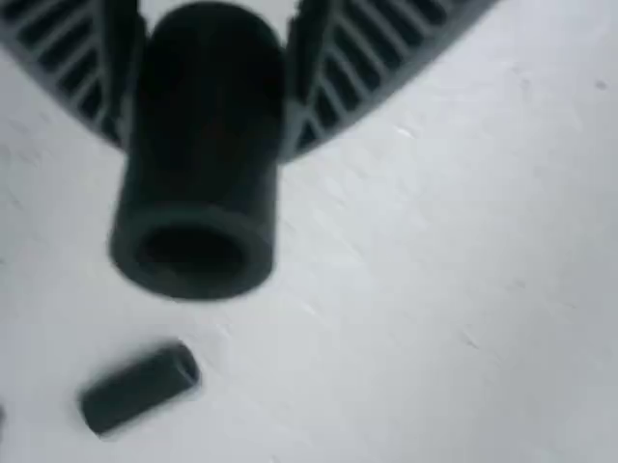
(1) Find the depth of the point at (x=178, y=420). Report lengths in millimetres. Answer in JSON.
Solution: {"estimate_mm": 246}
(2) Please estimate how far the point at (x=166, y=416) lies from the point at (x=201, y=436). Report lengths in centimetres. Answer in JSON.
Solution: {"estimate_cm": 2}
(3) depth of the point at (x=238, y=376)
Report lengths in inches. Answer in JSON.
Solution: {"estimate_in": 10}
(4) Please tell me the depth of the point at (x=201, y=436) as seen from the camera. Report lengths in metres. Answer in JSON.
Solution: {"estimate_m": 0.24}
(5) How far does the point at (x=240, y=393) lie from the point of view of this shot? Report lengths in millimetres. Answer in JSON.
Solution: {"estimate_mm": 246}
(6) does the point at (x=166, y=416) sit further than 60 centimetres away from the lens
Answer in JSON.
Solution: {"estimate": false}
